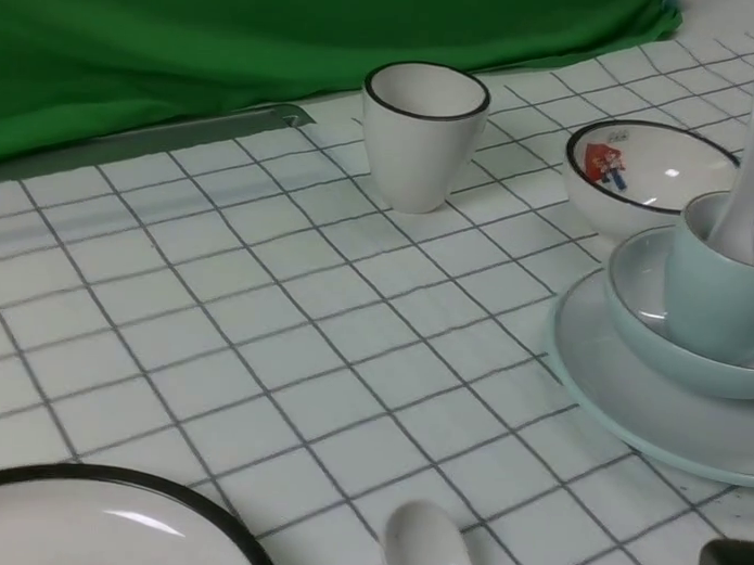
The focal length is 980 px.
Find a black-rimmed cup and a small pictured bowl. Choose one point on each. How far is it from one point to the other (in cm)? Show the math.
Black-rimmed cup: pixel (420, 157), depth: about 59.0 cm
Small pictured bowl: pixel (641, 165), depth: about 65.2 cm
Offset across the image: about 14.9 cm
Depth offset = 65.2 - 59.0 = 6.2 cm
Distance = sqrt(offset across the image^2 + depth offset^2) = sqrt(14.9^2 + 6.2^2) = 16.1 cm
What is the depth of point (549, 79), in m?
0.807
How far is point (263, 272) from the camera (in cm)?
55.7
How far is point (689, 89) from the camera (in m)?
0.834
